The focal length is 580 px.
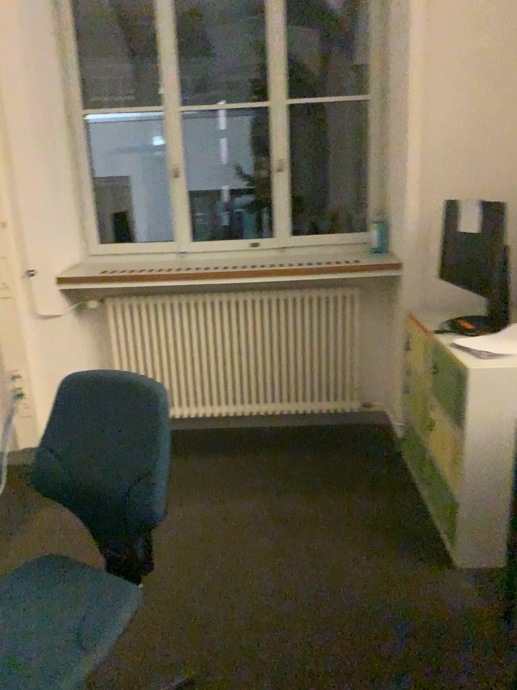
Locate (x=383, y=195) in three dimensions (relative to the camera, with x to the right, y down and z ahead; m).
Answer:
(0.66, -0.79, 3.04)

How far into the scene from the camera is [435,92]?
2673 mm

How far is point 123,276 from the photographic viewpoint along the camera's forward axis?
3081mm

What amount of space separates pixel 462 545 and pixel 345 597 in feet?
1.71

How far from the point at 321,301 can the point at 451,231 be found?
0.87m

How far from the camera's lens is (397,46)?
8.74ft

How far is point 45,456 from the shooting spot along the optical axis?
1551 mm

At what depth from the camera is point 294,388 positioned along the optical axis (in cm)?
339

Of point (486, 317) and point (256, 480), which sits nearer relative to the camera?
point (486, 317)

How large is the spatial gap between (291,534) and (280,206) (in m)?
1.76

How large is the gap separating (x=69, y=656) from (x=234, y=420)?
227 centimetres

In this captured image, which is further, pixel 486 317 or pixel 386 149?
pixel 386 149

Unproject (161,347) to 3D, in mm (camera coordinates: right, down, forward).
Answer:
(-556, 15, 3305)

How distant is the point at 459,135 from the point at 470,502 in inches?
66.2

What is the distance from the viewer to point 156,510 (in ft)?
4.58

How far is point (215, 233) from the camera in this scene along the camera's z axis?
3327 millimetres

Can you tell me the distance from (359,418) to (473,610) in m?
1.51

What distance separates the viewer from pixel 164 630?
6.44 feet

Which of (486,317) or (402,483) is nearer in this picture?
(486,317)

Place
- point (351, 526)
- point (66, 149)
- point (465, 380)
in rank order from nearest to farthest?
point (465, 380) < point (351, 526) < point (66, 149)

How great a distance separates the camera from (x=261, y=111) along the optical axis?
10.4 ft

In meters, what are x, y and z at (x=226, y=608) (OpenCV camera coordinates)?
(-0.11, 0.93, 2.05)

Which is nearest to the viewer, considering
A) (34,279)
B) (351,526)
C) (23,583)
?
(23,583)
